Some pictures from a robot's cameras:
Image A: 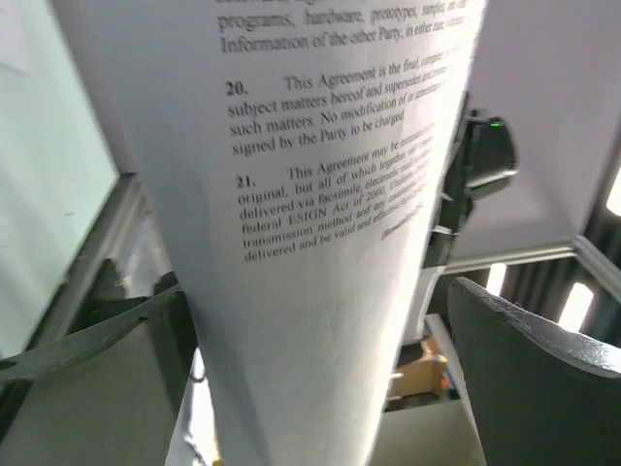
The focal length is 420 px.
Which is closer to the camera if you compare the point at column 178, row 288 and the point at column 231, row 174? The point at column 231, row 174
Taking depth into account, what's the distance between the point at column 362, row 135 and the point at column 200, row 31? 3.8 cm
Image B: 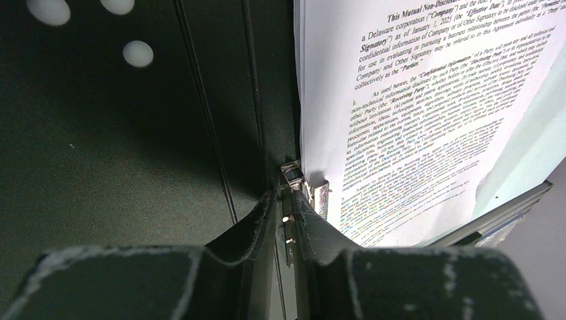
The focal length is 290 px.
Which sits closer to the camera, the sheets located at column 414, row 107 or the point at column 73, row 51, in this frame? The point at column 73, row 51
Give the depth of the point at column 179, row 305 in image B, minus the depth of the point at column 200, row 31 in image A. -4.5 cm
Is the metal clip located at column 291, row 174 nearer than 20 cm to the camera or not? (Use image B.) Yes
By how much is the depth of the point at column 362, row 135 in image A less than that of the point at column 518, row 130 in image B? 17.5 cm
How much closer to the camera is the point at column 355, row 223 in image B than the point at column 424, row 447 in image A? 397.0 cm
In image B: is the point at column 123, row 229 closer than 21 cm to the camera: Yes
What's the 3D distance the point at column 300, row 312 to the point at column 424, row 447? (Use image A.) 476.1 cm
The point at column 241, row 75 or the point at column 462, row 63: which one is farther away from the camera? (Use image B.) The point at column 462, row 63
